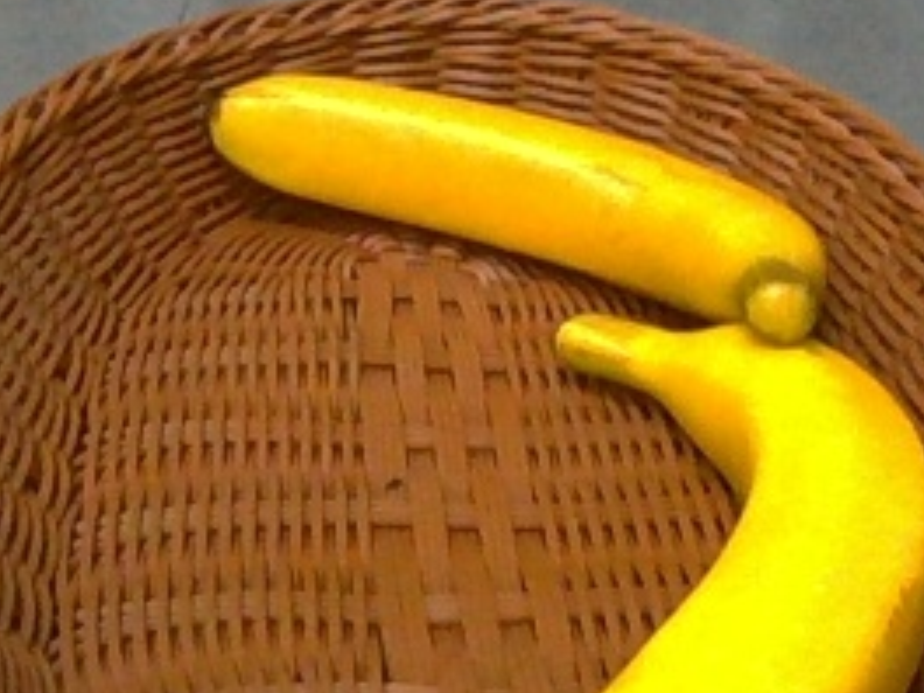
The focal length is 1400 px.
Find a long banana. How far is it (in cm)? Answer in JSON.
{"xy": [561, 190], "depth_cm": 38.2}
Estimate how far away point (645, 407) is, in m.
0.35
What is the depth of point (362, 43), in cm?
43.8
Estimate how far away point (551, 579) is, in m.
0.30
